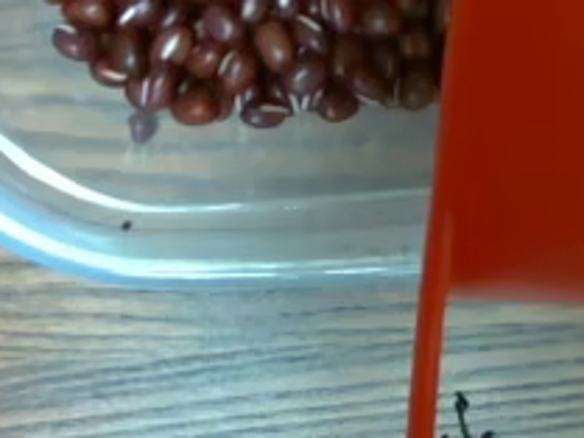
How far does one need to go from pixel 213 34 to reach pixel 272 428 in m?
0.11

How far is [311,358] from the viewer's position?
217 mm

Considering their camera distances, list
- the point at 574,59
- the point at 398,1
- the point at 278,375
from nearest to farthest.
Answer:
the point at 574,59 < the point at 398,1 < the point at 278,375

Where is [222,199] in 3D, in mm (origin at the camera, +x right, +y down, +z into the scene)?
(-14, -4, 203)

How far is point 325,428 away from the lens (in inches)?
8.85

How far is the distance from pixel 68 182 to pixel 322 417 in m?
0.08

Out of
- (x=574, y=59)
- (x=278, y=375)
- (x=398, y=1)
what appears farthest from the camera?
(x=278, y=375)

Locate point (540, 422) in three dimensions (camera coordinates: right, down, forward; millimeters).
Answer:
(61, 50, 218)

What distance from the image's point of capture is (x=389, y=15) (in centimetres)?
14.7

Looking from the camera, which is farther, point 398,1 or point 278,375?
point 278,375

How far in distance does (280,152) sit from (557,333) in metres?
0.08

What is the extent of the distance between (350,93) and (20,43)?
0.08m

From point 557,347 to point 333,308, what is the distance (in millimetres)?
53

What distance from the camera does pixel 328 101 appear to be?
152 mm

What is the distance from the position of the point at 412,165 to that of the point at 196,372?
7.3cm

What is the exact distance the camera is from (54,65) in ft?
0.64

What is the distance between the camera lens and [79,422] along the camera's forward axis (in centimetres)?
23.1

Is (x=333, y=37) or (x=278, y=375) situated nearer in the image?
(x=333, y=37)

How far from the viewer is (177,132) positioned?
19.8 cm

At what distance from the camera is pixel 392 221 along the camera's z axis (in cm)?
20.1

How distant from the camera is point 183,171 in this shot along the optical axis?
0.20 meters

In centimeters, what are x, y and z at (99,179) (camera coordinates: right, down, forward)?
(-4.1, -0.9, 20.5)

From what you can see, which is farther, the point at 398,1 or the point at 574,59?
the point at 398,1
